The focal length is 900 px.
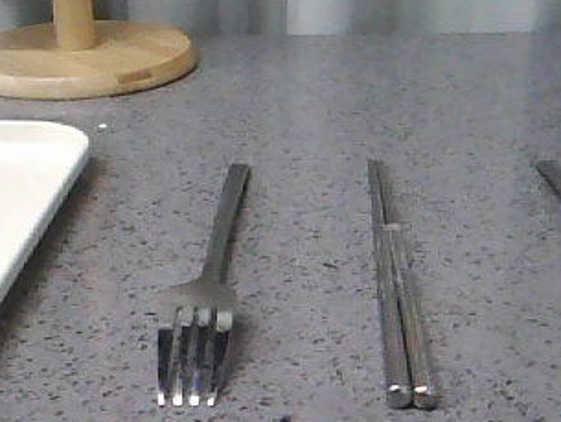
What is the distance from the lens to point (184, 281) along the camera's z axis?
12.99 inches

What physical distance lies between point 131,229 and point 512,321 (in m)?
0.155

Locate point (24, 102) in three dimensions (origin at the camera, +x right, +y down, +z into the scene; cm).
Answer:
(-14.5, -6.1, 51.4)

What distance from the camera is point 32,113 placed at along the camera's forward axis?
49.7 centimetres

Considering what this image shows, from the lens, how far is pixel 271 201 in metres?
0.391

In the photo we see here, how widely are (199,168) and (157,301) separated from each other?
0.122 metres

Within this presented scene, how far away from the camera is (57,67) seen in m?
0.537

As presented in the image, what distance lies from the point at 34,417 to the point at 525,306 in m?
0.166

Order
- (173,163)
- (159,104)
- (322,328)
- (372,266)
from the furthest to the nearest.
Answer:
(159,104), (173,163), (372,266), (322,328)

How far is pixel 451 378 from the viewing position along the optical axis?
27.3 cm

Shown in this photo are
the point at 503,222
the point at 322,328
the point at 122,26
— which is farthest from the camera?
the point at 122,26

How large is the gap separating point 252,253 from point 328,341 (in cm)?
6.7

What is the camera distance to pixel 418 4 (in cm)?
65.3

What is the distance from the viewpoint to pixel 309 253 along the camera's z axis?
0.348 metres

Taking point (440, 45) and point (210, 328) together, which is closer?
point (210, 328)

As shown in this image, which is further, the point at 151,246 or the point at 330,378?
the point at 151,246

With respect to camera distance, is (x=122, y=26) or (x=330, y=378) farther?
(x=122, y=26)

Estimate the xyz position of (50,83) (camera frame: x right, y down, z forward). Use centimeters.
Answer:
(-13.1, -7.2, 51.7)

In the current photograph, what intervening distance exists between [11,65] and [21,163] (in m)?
0.136

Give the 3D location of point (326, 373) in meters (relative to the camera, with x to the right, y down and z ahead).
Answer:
(0.014, 0.050, 0.275)

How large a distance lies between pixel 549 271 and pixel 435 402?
0.316 feet

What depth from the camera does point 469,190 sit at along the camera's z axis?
40.2 cm

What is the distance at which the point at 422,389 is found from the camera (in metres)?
0.263
